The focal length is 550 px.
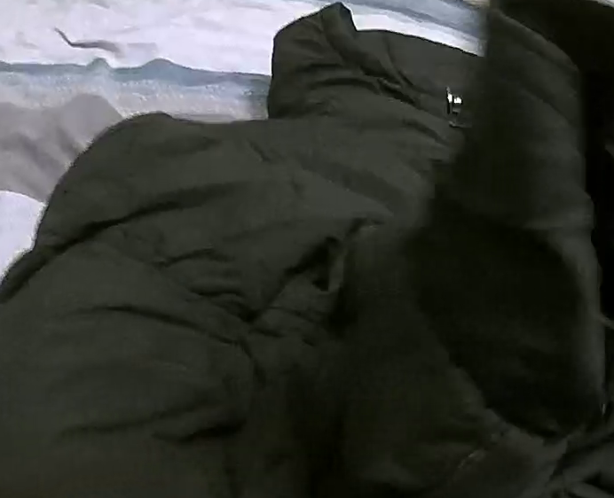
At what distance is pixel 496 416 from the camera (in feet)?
0.27

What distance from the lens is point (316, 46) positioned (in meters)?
0.46

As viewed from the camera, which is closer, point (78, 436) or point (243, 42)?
point (78, 436)

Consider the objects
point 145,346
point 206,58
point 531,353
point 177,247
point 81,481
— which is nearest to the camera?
point 531,353

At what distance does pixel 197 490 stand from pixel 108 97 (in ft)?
1.47

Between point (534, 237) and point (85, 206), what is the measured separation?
22.2 cm

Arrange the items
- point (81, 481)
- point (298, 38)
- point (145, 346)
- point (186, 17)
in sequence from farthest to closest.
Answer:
point (186, 17)
point (298, 38)
point (145, 346)
point (81, 481)

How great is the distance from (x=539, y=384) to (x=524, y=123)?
40mm

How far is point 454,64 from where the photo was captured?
0.56 metres

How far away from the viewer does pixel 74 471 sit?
157 mm

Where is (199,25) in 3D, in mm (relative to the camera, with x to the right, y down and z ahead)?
(-152, -303, 682)

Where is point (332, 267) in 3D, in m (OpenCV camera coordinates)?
(0.009, 0.007, 0.205)

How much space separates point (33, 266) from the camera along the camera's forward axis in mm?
229

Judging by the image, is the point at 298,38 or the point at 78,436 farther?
the point at 298,38

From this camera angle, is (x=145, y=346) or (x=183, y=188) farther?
(x=183, y=188)

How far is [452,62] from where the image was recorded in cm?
55.8

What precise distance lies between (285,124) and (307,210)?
177mm

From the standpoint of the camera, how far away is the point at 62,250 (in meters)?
0.23

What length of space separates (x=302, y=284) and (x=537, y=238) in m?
0.13

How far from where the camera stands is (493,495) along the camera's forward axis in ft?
0.26

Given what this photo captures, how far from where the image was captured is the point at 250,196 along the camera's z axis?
0.23 m

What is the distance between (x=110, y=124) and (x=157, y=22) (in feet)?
0.98

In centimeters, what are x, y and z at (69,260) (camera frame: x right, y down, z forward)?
(-10.2, 0.0, 22.0)
